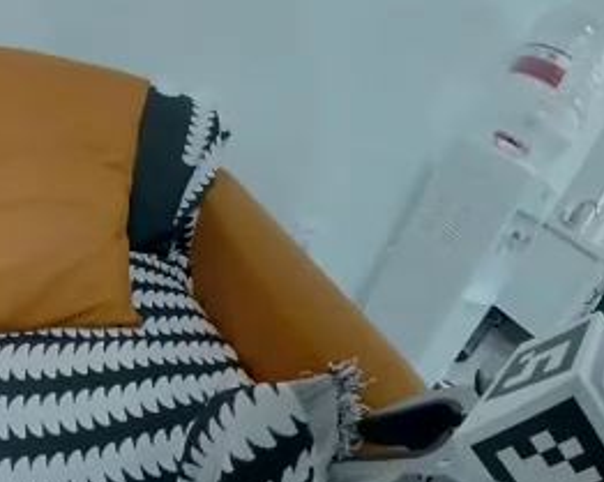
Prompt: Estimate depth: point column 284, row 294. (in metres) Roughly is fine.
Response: 0.46

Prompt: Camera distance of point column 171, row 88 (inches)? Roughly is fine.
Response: 27

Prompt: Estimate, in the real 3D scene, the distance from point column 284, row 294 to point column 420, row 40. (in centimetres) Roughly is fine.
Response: 78

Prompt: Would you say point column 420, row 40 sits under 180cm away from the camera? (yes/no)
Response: Yes

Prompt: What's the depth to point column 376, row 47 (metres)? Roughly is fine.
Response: 0.81

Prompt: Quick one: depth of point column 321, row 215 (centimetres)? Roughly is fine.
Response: 99

